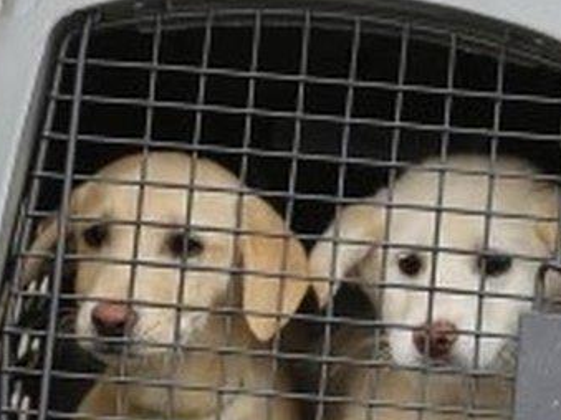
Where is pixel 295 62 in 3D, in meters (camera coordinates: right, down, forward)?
(0.01, -0.11, 1.91)

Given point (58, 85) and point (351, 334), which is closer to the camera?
point (58, 85)

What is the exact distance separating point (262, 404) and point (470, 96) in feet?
1.04

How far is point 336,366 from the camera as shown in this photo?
1.88 metres

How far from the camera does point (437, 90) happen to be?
5.76 ft

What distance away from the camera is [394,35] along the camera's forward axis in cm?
178

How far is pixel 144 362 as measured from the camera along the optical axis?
1909 millimetres

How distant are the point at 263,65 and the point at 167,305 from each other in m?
0.20

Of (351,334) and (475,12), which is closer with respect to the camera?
(475,12)

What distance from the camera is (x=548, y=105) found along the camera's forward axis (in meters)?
1.76

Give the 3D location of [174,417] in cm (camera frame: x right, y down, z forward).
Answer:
(-8, 15, 189)

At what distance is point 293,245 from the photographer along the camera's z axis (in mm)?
1909

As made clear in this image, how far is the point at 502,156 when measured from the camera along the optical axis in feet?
6.24

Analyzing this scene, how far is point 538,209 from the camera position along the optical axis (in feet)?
6.14

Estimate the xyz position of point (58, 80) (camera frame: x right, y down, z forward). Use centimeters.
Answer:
(-15, -9, 174)

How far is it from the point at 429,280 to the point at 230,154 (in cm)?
17

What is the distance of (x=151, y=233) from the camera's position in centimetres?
194

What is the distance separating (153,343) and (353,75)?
24 centimetres

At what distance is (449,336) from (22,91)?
0.36 metres

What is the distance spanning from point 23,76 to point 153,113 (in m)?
0.16

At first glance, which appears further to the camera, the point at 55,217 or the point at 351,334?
the point at 351,334
